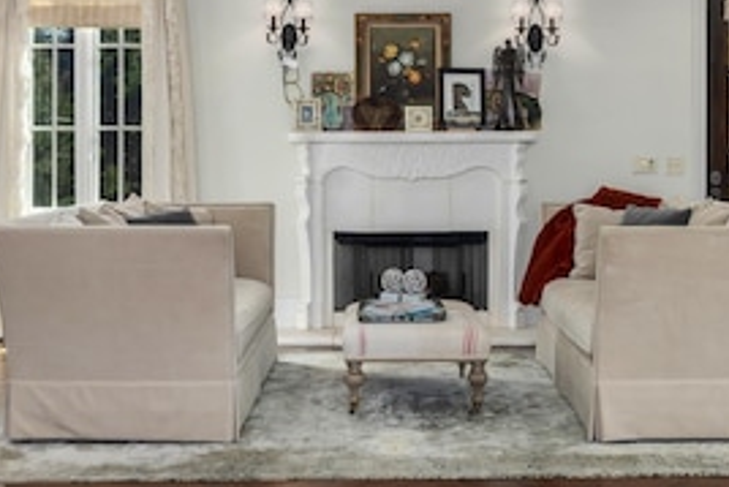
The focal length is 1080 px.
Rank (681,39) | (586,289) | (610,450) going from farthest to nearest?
(681,39), (586,289), (610,450)

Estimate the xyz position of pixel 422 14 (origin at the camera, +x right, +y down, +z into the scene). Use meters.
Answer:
(0.38, -1.49, 6.91)

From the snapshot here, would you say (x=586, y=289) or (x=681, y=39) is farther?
(x=681, y=39)

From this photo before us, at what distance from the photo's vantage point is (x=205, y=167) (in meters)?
7.07

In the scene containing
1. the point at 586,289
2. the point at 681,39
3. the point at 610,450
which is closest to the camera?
the point at 610,450

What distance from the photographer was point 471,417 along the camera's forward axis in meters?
4.74

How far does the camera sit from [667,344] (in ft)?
14.1

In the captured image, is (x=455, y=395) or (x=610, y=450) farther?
(x=455, y=395)

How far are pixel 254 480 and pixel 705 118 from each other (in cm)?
435

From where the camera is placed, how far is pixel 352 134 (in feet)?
22.3

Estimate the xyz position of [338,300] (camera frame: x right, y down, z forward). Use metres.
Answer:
(-0.16, 0.36, 7.03)

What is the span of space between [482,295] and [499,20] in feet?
5.89

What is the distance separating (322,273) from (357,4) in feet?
5.80

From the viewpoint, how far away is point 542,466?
13.3 feet

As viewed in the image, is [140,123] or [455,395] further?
[140,123]

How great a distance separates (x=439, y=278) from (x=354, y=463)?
2.93m

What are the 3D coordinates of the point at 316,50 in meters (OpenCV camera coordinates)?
(-0.31, -1.27, 6.98)

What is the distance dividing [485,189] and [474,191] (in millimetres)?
72

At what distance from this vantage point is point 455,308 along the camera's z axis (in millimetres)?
5112

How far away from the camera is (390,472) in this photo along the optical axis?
4.01 meters

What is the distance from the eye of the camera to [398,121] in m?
6.91

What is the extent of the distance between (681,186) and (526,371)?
2.04m

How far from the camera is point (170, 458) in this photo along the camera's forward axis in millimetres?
4206
